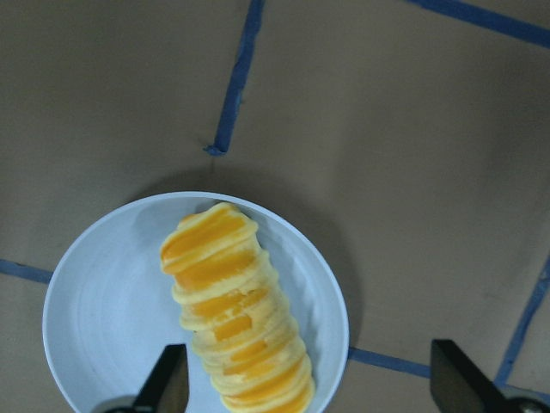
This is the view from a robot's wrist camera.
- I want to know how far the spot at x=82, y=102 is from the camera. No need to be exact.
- 26 cm
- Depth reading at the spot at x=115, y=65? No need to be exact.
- 25 cm
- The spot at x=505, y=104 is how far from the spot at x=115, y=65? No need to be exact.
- 25 cm
